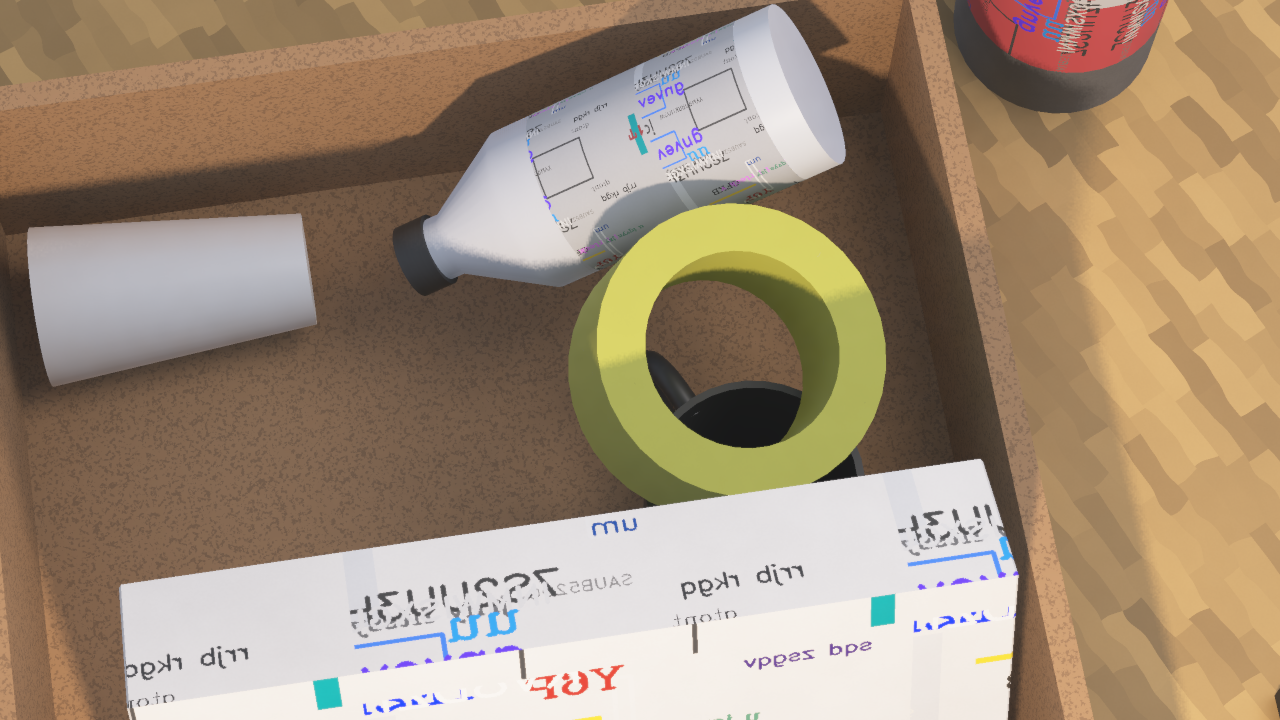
Q: What distance is the bottle at pixel <633, 159> from the camera at?
A: Around 4.1 feet.
Q: What distance is point <603, 503> from the camera at?
A: Around 4.5 feet.
Q: What distance is the cup at pixel <164, 289> from the camera at?
A: Around 4.3 feet.
